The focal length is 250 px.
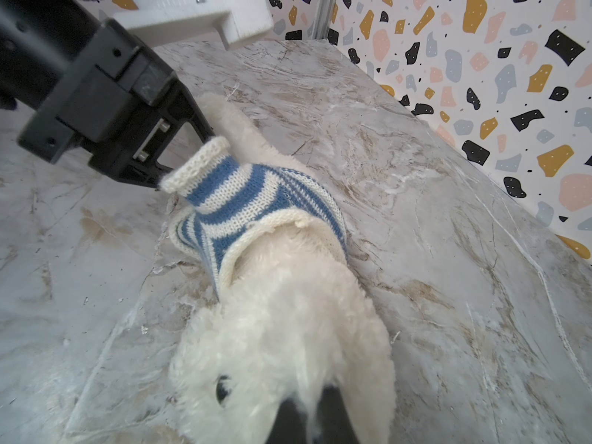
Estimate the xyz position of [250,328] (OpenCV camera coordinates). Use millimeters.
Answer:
(-19, 43, 110)

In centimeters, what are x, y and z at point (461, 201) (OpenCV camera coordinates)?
(28.5, -3.2, 41.1)

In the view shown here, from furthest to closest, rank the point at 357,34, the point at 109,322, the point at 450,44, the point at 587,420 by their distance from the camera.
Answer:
1. the point at 357,34
2. the point at 450,44
3. the point at 587,420
4. the point at 109,322

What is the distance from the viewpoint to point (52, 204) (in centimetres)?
27.1

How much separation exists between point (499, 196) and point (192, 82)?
1.923 feet

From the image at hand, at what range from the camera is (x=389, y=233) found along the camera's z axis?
339mm

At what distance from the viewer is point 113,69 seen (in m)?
0.114

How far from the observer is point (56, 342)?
0.684 feet

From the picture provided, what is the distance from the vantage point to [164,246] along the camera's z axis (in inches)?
10.56

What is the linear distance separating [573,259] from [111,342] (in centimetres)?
63.7

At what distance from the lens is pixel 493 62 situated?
443 mm

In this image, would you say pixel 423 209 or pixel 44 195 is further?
pixel 423 209

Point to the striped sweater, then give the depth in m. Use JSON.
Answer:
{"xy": [258, 200], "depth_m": 0.151}

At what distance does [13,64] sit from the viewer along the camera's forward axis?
11.8 cm

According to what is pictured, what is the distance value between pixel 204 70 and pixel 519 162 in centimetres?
62.3

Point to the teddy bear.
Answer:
[288,307]

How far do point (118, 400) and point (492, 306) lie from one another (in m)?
0.397

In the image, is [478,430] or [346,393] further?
[478,430]

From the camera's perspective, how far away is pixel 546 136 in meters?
0.418
